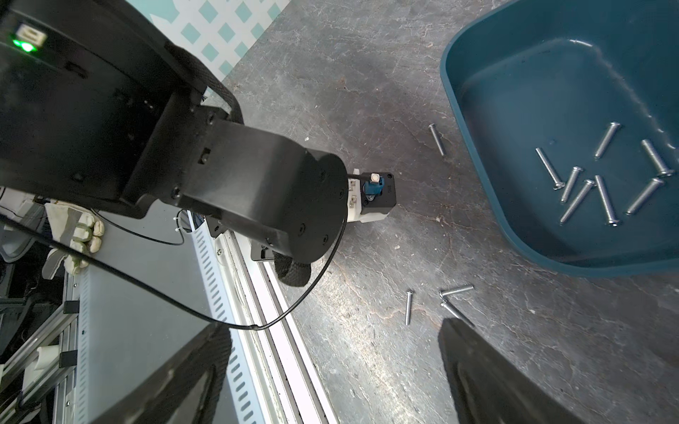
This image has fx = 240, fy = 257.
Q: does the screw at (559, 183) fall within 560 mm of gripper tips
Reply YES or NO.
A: YES
